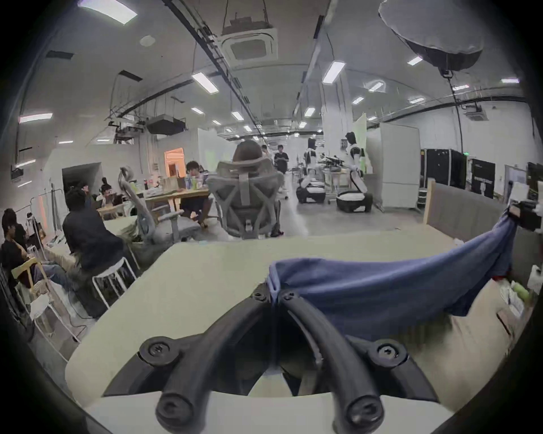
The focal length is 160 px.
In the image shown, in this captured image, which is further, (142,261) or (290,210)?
(290,210)

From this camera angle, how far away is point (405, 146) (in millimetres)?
2251

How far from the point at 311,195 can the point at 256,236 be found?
102.92 inches

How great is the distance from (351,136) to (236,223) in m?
2.662

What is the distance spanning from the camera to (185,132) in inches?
218.28

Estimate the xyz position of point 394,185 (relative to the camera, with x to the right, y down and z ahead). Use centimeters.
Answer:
(244.6, -64.5, 256.5)

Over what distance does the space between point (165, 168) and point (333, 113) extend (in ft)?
23.765

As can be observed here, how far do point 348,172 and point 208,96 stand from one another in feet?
20.407

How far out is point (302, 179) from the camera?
3.740 metres

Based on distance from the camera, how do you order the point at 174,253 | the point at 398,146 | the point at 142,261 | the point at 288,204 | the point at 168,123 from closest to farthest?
the point at 174,253 → the point at 142,261 → the point at 398,146 → the point at 288,204 → the point at 168,123

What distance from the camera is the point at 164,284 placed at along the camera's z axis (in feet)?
1.992

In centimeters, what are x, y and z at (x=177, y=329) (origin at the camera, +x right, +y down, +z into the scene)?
(-31.2, 36.9, 38.8)

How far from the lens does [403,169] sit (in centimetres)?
241.8

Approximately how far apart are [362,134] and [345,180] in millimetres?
1204

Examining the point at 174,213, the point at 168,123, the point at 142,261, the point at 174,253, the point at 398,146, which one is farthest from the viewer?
the point at 168,123

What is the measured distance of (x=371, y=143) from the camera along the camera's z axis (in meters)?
2.854

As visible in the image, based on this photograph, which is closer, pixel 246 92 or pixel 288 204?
pixel 288 204

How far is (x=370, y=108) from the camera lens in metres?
5.195

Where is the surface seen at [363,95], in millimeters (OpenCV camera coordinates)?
(3938, -5250, 4885)

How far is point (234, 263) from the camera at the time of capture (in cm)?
77.1

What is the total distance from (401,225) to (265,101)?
7.461m

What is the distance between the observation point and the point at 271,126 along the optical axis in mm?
7280
